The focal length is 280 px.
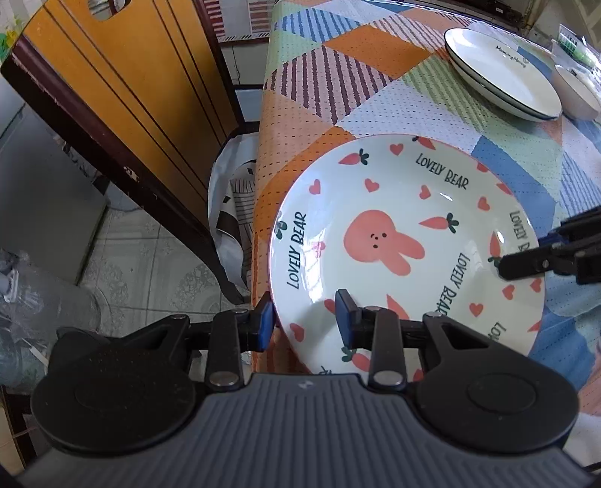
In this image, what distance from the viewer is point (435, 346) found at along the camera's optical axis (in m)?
0.072

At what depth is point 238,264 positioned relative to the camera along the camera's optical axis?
1.646 ft

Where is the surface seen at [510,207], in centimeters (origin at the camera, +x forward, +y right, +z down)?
(17.4, 16.1, -1.9)

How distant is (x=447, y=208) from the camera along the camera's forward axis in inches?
7.78

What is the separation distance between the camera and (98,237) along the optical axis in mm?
1024

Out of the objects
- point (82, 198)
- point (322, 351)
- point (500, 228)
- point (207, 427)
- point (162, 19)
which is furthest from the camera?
point (82, 198)

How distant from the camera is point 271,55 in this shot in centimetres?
31.9

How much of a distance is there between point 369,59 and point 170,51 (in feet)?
1.032

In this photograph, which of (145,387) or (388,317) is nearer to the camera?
(145,387)

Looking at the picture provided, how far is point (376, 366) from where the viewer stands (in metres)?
0.066

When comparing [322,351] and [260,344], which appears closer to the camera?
[260,344]

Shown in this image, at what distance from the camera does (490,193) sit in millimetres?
185

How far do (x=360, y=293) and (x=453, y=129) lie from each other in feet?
0.678

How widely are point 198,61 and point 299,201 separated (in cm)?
43.5

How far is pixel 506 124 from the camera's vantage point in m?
0.261

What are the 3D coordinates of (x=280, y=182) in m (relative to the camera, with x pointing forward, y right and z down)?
(0.219, -0.018, -0.039)

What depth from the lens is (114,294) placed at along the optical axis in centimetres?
91.2

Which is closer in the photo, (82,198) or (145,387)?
(145,387)

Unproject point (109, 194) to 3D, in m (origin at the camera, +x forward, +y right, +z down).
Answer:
(1.083, -0.917, -0.175)

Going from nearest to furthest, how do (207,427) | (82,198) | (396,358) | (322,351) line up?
(207,427), (396,358), (322,351), (82,198)

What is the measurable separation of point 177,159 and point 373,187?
1.111 feet

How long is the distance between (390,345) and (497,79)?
38.6 cm

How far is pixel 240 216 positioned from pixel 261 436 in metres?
0.485
